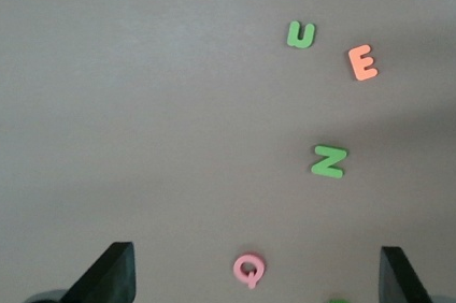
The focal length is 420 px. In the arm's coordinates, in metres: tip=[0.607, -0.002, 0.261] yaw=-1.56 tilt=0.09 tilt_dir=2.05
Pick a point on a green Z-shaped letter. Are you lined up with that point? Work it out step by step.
Green Z-shaped letter: pixel (335, 155)
Spot straight below the gripper: (295, 136)
Error right in the image ≈ 0.040 m
Error up in the image ≈ -0.018 m
Image right, in the arm's axes = (cos(yaw), sin(yaw)) = (cos(-1.56), sin(-1.56)) = (0.011, -1.000)
Image up, in the arm's axes = (-sin(yaw), cos(yaw)) = (1.000, 0.011)
Move = error right × image right + error up × image up = 0.040 × (0.011, -1.000) + (-0.018) × (1.000, 0.011) = (-0.018, -0.040) m
Target = tip + move = (0.607, -0.002) + (-0.018, -0.040) = (0.589, -0.042) m
Distance to move = √((-0.018)² + (-0.040)²) = 0.044 m
Lined up (within 0.02 m)? 0.044 ≥ 0.02, so no
